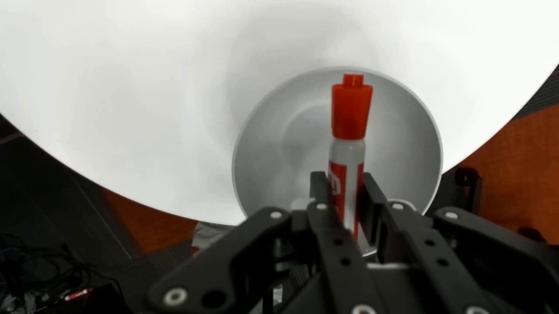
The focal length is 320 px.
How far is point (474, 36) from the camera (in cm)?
30.1
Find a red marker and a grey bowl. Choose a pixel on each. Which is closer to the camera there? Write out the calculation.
Red marker: at (352, 93), depth ≈ 14.3 cm
Grey bowl: at (286, 133), depth ≈ 31.2 cm
Comparison: 14.3 < 31.2
Answer: red marker
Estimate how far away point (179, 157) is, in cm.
32.1
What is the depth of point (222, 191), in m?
0.338
